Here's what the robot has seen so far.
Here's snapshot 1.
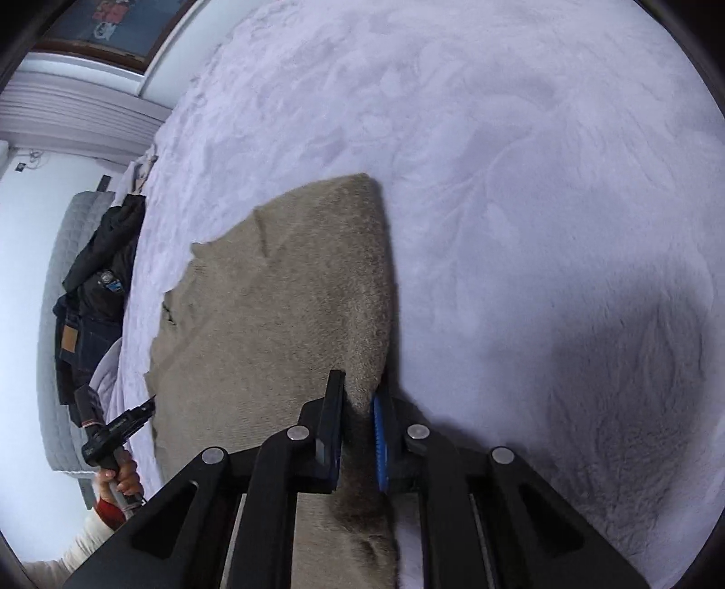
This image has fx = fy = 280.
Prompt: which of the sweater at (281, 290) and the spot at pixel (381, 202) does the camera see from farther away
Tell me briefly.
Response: Farther: the sweater at (281, 290)

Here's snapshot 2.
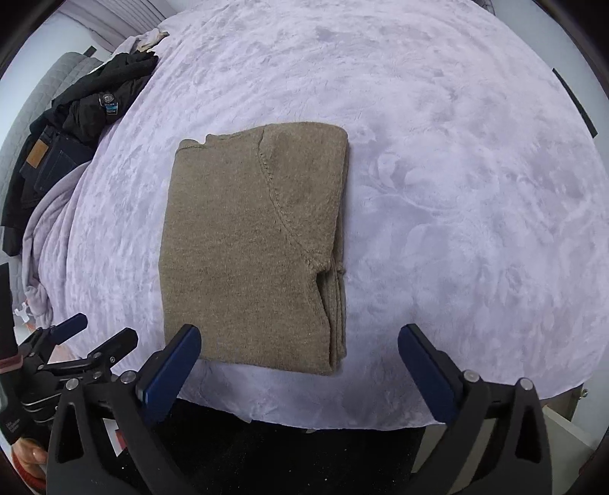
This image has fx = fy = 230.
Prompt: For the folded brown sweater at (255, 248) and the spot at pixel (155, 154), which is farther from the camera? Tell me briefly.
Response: The spot at pixel (155, 154) is farther.

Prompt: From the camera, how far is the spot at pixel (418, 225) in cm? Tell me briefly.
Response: 20.5 centimetres from the camera.

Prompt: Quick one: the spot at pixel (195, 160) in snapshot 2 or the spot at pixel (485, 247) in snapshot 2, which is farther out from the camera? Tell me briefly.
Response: I think the spot at pixel (195, 160) in snapshot 2.

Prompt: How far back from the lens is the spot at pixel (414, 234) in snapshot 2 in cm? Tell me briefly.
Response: Around 20.6 centimetres.

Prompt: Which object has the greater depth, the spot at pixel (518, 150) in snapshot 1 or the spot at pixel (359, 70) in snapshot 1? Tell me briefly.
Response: Farther: the spot at pixel (359, 70) in snapshot 1

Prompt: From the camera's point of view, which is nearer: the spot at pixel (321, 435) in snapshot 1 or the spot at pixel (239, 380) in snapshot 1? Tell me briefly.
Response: That's the spot at pixel (321, 435) in snapshot 1.

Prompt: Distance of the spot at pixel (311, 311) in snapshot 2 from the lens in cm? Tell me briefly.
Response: The depth is 19.3 centimetres.

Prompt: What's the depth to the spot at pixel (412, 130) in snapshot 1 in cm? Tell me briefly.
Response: It's roughly 10.6 centimetres from the lens.

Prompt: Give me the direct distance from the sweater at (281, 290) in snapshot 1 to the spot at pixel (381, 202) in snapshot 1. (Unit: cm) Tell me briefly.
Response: The distance is about 6.6 centimetres.

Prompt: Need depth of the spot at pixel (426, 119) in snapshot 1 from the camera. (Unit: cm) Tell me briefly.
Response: Somewhere near 10.1 centimetres.

